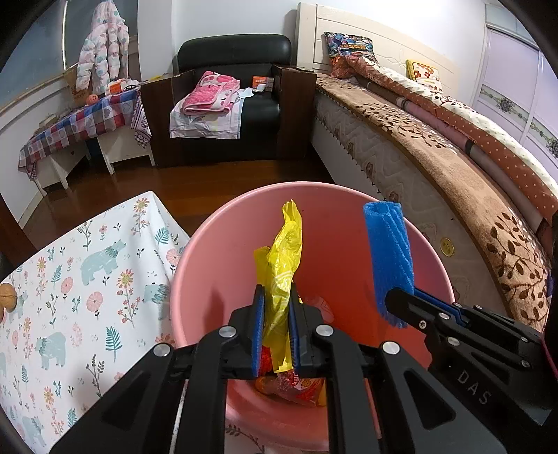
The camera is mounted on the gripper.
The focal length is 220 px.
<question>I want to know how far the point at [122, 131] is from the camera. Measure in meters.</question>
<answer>0.927 meters.</answer>
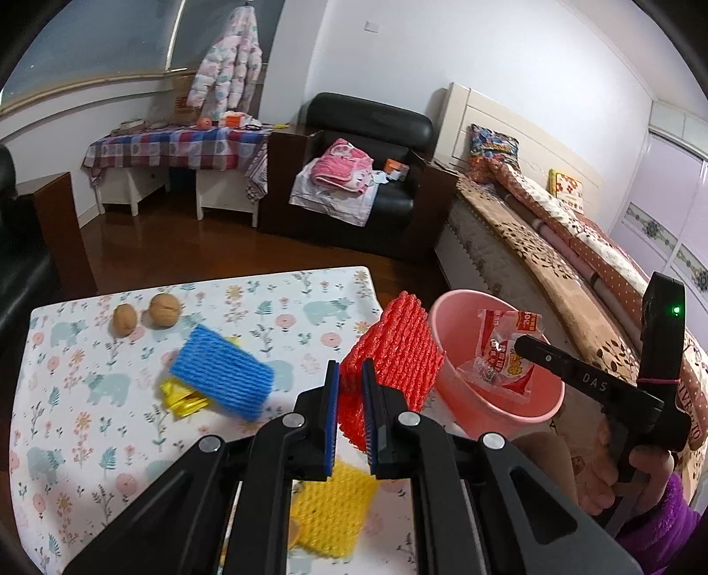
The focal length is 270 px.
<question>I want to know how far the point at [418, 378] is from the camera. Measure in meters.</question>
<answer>0.151 meters.</answer>
